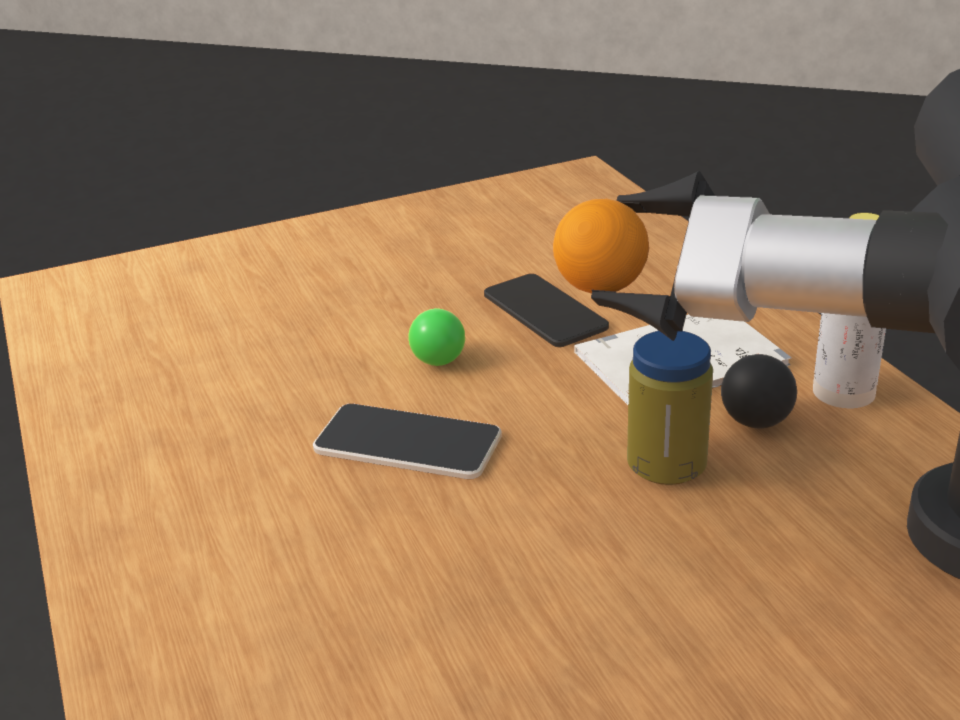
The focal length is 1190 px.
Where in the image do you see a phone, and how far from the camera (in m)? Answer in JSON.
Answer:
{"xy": [409, 440], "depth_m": 1.069}

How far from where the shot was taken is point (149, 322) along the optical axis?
1.296 meters

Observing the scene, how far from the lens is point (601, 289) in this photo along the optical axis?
31.75 inches

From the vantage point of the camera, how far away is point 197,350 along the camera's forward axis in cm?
123.9

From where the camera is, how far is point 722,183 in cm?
324.0

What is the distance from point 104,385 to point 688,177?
0.664 meters

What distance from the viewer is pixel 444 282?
1.345 m

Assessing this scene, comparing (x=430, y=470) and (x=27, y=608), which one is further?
(x=27, y=608)

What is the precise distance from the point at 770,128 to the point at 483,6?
1.155 metres

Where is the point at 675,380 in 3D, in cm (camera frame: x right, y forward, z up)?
(15.6, 95.1, -1.6)

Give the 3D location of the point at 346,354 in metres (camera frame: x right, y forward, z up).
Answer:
(-0.137, 1.219, 0.006)

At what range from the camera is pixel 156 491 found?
3.394 ft

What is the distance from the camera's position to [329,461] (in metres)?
1.061

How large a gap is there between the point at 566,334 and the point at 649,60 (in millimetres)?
3008

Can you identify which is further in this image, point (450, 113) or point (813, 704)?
point (450, 113)

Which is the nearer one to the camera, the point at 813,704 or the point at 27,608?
the point at 813,704

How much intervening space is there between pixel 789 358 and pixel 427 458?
376 mm

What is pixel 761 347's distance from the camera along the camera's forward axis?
1.176m
